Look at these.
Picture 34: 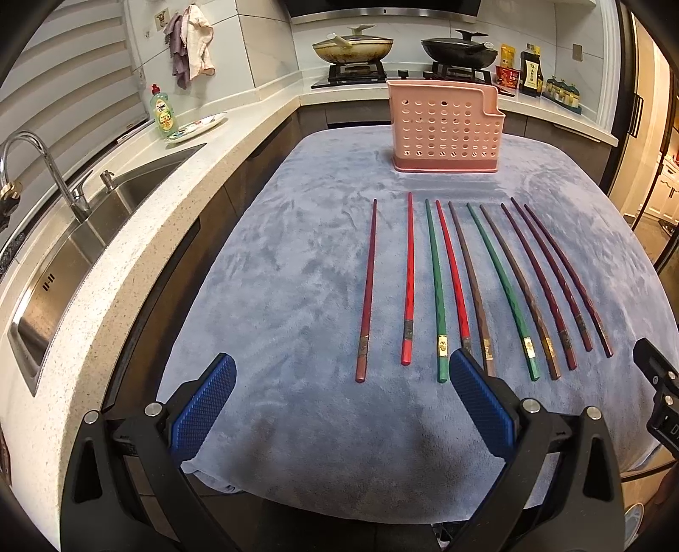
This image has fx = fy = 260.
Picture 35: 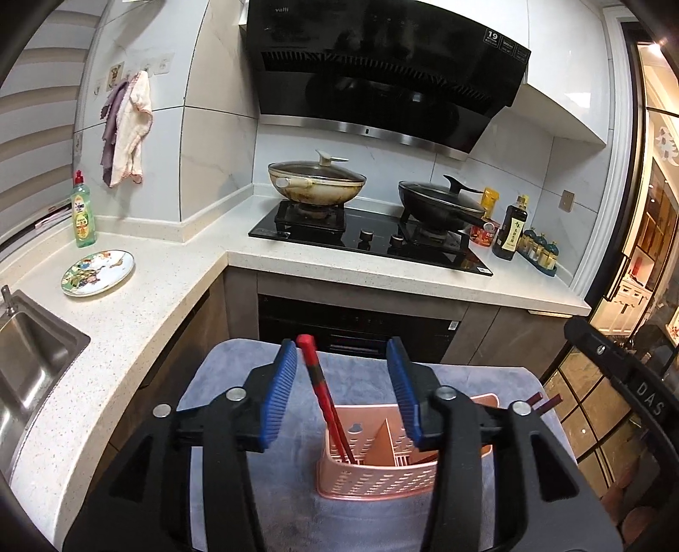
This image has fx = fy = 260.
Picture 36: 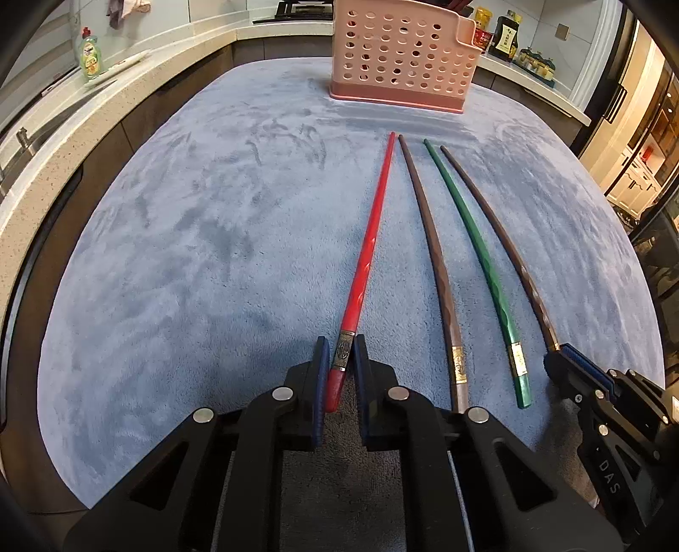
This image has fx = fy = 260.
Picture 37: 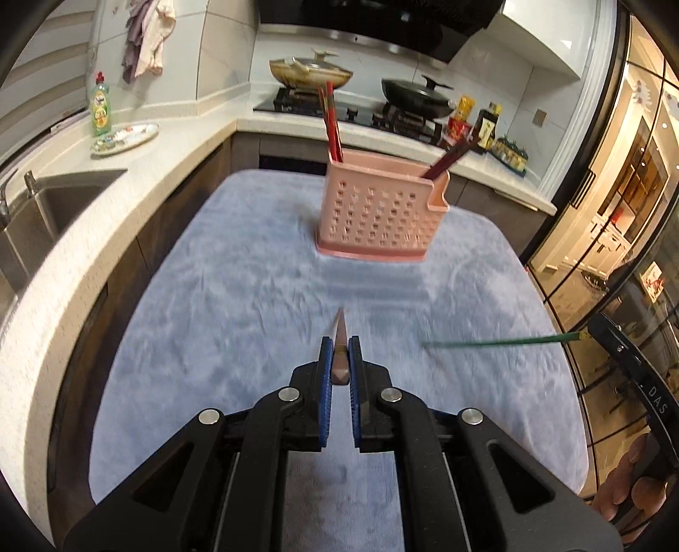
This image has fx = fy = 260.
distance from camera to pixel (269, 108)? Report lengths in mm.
~718 mm
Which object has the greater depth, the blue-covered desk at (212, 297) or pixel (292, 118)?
Pixel (292, 118)
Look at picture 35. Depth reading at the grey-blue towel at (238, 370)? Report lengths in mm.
~393 mm
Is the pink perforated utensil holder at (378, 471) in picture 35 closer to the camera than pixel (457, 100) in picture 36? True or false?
True
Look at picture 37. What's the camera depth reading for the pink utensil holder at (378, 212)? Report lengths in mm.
~344 mm
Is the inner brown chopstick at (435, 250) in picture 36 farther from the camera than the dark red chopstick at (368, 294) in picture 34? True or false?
False
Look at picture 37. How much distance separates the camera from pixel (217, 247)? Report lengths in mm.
~358 mm
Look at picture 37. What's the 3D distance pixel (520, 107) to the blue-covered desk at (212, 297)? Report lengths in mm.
~1697 mm
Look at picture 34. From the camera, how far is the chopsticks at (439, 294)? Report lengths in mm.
~228 mm
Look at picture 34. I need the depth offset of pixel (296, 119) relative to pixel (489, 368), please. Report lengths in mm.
~571 mm
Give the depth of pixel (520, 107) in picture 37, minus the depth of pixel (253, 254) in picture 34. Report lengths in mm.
682 mm
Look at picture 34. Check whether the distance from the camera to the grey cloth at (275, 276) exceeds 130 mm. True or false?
True
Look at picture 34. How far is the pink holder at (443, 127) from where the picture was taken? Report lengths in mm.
~318 mm
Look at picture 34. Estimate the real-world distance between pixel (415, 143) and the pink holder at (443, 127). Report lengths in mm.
~52 mm
